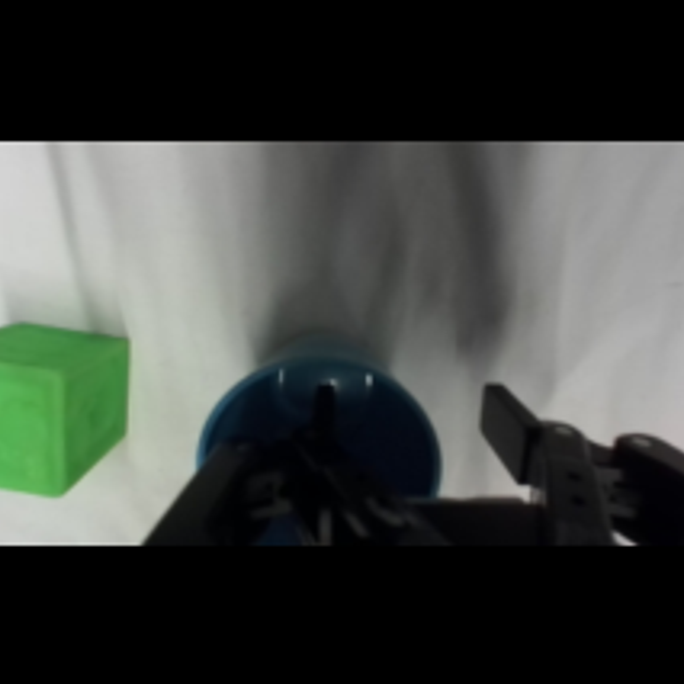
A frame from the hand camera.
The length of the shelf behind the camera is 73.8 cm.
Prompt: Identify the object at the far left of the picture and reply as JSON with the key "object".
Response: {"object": "green block"}

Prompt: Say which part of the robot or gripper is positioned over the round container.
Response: A black gripper finger

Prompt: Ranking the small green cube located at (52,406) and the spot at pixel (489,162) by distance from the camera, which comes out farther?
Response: The spot at pixel (489,162).

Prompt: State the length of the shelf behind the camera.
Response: 73.8 cm

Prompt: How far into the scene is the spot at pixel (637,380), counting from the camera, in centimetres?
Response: 20.3 centimetres.

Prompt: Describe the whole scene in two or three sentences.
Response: A black gripper reaches in from the bottom of the view, with one finger over a round blue container. A bright green block sits off to the left. Both rest on a wrinkled white cloth with soft grey shadows across it.

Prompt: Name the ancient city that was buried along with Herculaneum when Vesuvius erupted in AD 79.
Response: Pompeii

